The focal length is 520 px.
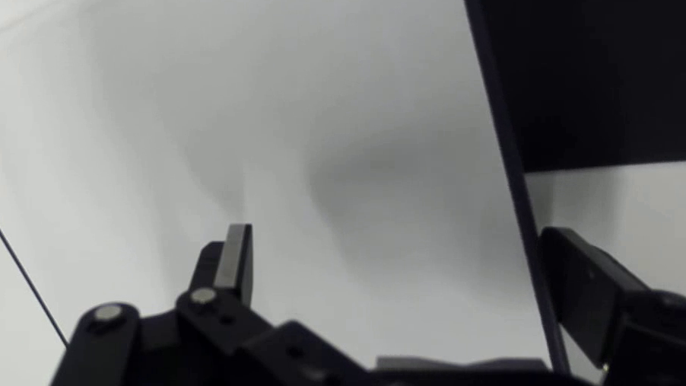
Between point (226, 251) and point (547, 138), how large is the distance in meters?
0.109

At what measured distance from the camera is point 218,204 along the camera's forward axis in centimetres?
21.1

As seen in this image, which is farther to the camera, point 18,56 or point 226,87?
point 18,56

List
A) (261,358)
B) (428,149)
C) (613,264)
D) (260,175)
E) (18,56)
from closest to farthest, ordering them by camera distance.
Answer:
1. (261,358)
2. (613,264)
3. (428,149)
4. (260,175)
5. (18,56)

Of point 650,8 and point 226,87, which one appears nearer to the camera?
point 650,8

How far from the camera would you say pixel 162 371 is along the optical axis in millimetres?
109

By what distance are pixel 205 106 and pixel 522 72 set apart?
0.368ft

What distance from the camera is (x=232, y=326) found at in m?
0.103

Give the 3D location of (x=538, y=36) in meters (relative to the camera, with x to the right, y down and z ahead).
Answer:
(0.060, -0.049, 0.168)

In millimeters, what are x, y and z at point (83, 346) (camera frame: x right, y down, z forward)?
(-49, 29, 95)

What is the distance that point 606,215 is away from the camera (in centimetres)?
17.7

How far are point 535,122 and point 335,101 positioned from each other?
65mm

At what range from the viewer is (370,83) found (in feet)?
0.558

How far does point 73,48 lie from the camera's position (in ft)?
0.673

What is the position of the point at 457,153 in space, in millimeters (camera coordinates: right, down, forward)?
(36, -13, 169)

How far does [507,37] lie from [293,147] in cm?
8.0

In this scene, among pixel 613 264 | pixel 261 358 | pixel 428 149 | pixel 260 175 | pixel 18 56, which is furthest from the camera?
pixel 18 56

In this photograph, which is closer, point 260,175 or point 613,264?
point 613,264

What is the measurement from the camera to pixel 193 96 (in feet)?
0.640

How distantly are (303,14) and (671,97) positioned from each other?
111mm

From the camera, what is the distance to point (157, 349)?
107 millimetres

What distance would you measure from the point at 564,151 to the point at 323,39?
0.086m

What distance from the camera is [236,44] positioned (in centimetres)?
18.1
